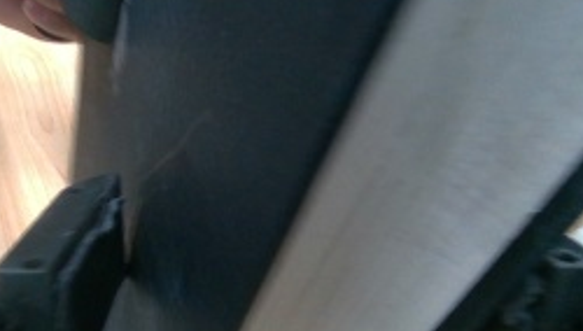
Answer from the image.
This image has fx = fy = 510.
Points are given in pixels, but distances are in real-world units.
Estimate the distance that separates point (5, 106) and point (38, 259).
322 millimetres.
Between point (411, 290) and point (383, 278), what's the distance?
4 millimetres.
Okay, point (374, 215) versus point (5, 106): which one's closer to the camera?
Point (374, 215).
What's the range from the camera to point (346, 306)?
70 millimetres.
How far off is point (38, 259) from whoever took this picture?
61 millimetres.
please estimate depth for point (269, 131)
66 millimetres.
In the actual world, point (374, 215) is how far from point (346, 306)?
15 millimetres.
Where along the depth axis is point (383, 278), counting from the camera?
67 millimetres.
